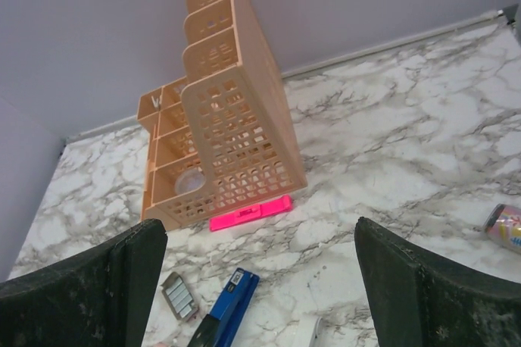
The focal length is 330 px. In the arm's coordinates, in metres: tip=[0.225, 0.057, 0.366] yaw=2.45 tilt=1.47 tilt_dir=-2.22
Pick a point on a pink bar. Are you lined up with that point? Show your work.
Pink bar: at (257, 211)
Spot straight below the gripper: (364, 341)
Error right in the image ≈ -0.147 m
Error up in the image ≈ 0.214 m
Image right, in the arm's axes = (cos(yaw), sin(yaw)) = (cos(2.45), sin(2.45)) = (-0.770, 0.638)
Image up, in the arm's axes = (-sin(yaw), cos(yaw)) = (-0.638, -0.770)
Move = error right × image right + error up × image up = -0.147 × (-0.770, 0.638) + 0.214 × (-0.638, -0.770) = (-0.023, -0.259) m
Target = tip + move = (0.225, 0.057) + (-0.023, -0.259) = (0.202, -0.202) m
Length of the move = √((-0.023)² + (-0.259)²) = 0.260 m
Lined up (within 0.02 m)? 0.260 ≥ 0.02, so no
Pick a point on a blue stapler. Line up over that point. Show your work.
Blue stapler: at (210, 341)
Spot straight below the gripper: (364, 341)
Error right in the image ≈ -0.196 m
Error up in the image ≈ 0.004 m
Image right, in the arm's axes = (cos(yaw), sin(yaw)) = (cos(2.45), sin(2.45)) = (-0.770, 0.638)
Image up, in the arm's axes = (-sin(yaw), cos(yaw)) = (-0.638, -0.770)
Move = error right × image right + error up × image up = -0.196 × (-0.770, 0.638) + 0.004 × (-0.638, -0.770) = (0.148, -0.128) m
Target = tip + move = (0.225, 0.057) + (0.148, -0.128) = (0.373, -0.071) m
Length of the move = √(0.148² + (-0.128)²) = 0.196 m
Lined up before the move (within 0.02 m)? 0.196 ≥ 0.02, so no
